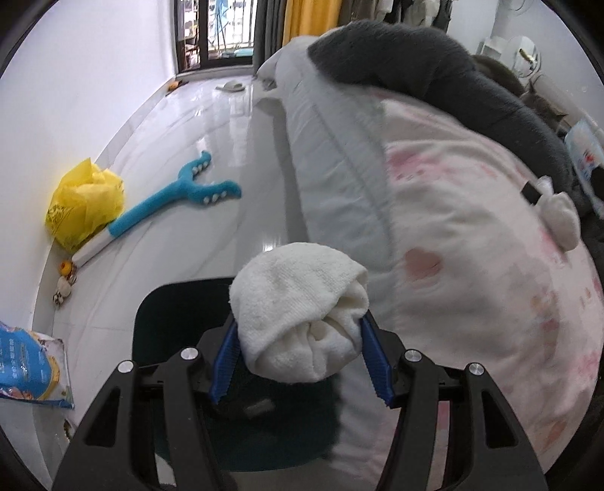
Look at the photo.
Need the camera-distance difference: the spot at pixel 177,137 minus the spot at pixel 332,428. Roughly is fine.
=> 704 millimeters
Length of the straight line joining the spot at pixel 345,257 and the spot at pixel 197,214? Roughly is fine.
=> 648 millimeters
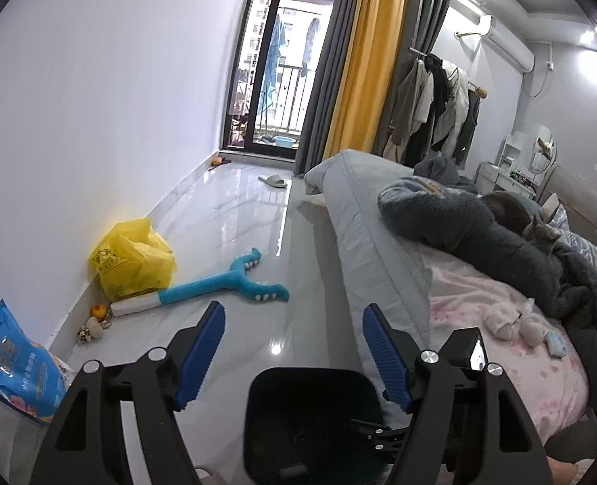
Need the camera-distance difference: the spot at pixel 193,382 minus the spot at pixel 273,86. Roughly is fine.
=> -2583 millimeters
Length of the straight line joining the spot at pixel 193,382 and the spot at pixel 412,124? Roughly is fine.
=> 2034 millimeters
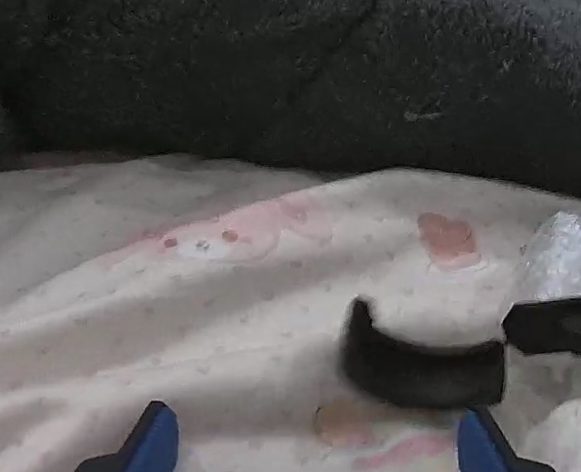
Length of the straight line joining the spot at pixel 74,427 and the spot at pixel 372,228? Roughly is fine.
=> 129 millimeters
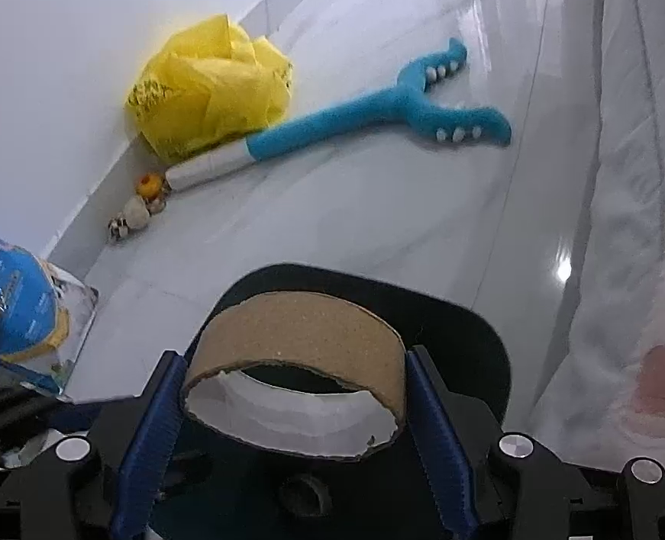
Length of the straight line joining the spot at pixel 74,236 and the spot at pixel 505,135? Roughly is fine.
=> 800 millimeters
